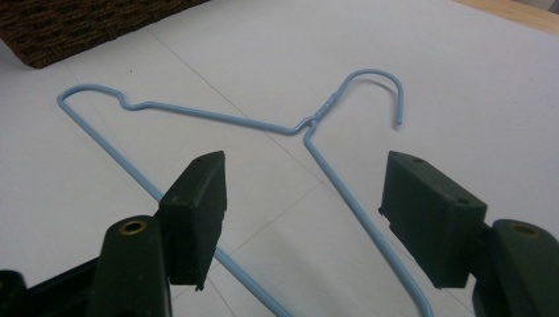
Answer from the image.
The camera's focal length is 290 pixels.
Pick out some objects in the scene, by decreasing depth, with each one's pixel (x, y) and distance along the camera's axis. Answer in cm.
1. brown wicker basket: [41, 33], 27.3 cm
2. blue wire hanger: [311, 122], 22.8 cm

